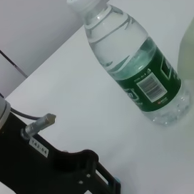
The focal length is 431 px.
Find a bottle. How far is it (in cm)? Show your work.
Pixel: (133, 72)
Opposite edges: (106, 71), (149, 36)
Size in the image = √((149 - 106)² + (71 - 36)²) = 55 px
Physical size ≈ 5.8 cm
Distance = focal length × physical size / size in the image = 431 × 5.8 / 55 = 45.5 cm
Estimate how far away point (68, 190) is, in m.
0.381
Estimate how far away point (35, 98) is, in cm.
74.8
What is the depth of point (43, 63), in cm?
84.6
